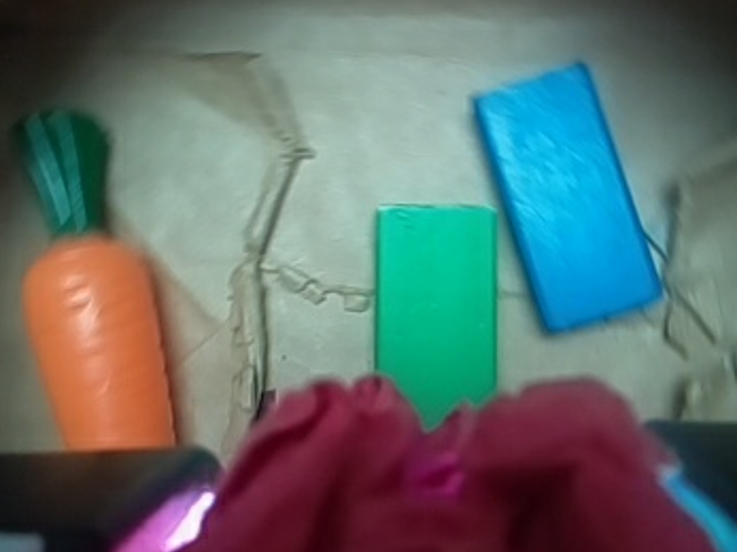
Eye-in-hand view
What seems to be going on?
A gripper seems to be holding or moving a dark red cloth above some toys and blocks.
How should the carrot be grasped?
Close the jaws gently across the narrow width of its orange body.
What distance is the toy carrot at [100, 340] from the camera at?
16.4 cm
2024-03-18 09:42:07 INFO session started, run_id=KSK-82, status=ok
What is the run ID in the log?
The run ID is KSK-82.
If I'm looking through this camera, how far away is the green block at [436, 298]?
16.8 cm
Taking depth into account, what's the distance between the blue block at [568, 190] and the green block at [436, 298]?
4.1 cm
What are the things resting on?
A creased, beige, paper-like surface
